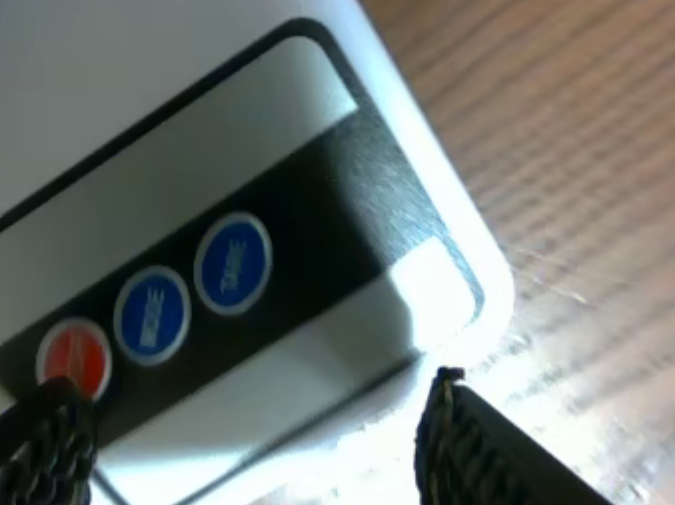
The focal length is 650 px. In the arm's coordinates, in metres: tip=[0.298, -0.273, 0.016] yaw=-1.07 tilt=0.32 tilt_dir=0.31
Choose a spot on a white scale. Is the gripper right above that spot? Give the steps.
White scale: pixel (162, 112)
Where the gripper would land: (255, 411)
Offset right in the image ≈ -0.014 m
Offset up in the image ≈ 0.046 m
Image right, in the arm's axes = (cos(yaw), sin(yaw)) = (cos(-1.07), sin(-1.07)) = (0.480, -0.877)
Image up, in the arm's axes = (-sin(yaw), cos(yaw)) = (0.877, 0.480)
Move = offset right · image right + offset up · image up = -0.014 · (0.480, -0.877) + 0.046 · (0.877, 0.480) = (0.034, 0.034) m
New position = tip + move = (0.298, -0.273) + (0.034, 0.034) = (0.332, -0.239) m
Length of the move = √(0.034² + 0.034²) = 0.048 m
Lined up (within 0.02 m)? 0.048 ≥ 0.02, so no
